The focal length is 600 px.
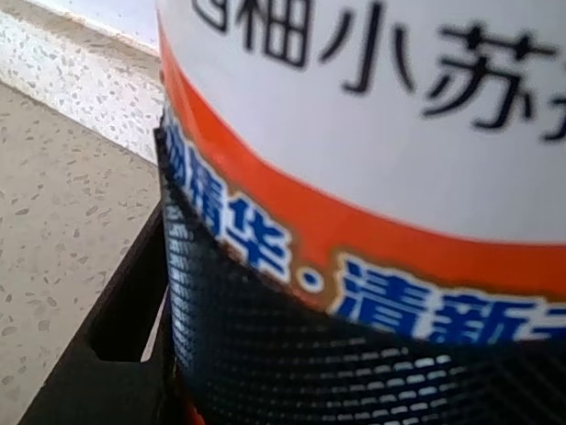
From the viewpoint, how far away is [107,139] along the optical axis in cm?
25.3

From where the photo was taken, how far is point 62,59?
0.244 meters

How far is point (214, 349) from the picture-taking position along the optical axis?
7.0cm

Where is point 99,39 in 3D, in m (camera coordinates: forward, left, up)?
(0.235, 0.072, 0.069)

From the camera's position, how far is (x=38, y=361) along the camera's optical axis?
0.176 metres

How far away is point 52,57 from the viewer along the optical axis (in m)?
0.247

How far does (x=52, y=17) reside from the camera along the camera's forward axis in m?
0.247

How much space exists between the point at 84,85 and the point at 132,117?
0.084 ft

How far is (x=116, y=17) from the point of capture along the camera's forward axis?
22.9cm

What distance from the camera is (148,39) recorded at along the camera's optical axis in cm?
22.7

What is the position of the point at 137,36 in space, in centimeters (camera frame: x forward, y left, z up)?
(22.9, 5.6, 6.8)

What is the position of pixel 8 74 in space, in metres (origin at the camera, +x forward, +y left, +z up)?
(0.275, 0.127, 0.064)

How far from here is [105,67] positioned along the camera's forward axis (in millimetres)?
229
